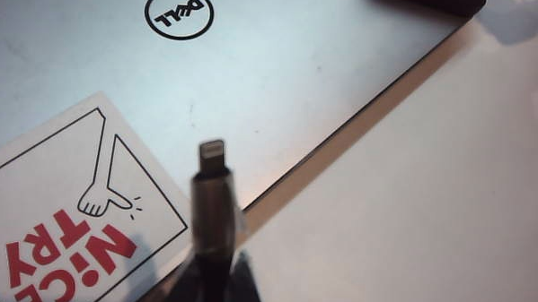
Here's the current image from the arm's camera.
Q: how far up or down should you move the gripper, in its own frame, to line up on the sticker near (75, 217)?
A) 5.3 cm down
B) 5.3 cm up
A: A) 5.3 cm down
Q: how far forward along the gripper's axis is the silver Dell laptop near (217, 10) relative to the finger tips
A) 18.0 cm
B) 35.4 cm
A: A) 18.0 cm
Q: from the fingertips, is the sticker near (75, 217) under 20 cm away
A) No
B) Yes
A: B) Yes
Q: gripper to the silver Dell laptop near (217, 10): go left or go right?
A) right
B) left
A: B) left
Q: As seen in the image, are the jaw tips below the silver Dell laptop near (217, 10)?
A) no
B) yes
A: B) yes
